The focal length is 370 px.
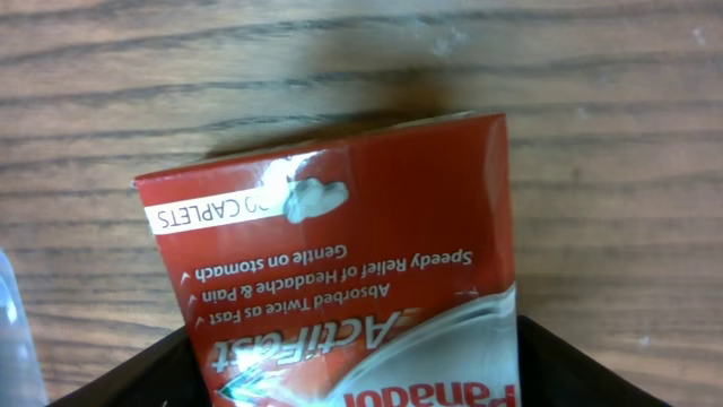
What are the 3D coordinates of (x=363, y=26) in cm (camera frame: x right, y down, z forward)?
(0.1, -4.2, 8.7)

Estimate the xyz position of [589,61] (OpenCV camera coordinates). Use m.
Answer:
(0.055, -0.033, 0.087)

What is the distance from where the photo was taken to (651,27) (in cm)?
8.4

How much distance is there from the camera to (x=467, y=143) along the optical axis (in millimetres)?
65

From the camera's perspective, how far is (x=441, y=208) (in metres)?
0.067

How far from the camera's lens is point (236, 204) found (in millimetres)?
68

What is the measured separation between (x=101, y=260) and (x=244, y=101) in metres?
0.066

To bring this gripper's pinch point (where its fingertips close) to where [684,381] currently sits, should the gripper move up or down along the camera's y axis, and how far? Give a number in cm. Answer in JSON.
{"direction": "down", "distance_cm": 2.0}

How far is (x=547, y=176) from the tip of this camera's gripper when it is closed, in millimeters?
65

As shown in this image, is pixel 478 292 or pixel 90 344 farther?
pixel 90 344

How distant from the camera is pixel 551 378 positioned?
7.0 centimetres

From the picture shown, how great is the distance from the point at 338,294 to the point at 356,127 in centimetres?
4.4

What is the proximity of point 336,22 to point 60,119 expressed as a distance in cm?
7.7

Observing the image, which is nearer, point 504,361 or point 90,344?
point 504,361

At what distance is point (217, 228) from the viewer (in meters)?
0.069

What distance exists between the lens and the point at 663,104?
0.089 meters

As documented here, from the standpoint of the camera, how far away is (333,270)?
0.228 feet

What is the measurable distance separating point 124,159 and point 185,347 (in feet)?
0.179

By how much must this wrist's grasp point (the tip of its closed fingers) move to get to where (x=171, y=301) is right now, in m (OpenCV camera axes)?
(-0.057, -0.005, 0.016)

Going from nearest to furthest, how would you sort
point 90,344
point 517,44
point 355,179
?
point 355,179 → point 517,44 → point 90,344

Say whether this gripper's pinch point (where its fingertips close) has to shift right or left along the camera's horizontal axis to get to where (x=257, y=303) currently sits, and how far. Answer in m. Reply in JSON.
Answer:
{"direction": "left", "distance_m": 0.020}

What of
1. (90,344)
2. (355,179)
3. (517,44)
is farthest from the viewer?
(90,344)

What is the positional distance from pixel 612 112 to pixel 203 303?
104 mm

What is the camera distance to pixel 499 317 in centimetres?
7.1

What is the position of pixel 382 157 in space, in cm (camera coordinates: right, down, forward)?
(0.4, -0.8, 6.5)

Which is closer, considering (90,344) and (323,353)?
(323,353)

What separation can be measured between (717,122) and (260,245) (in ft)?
0.369
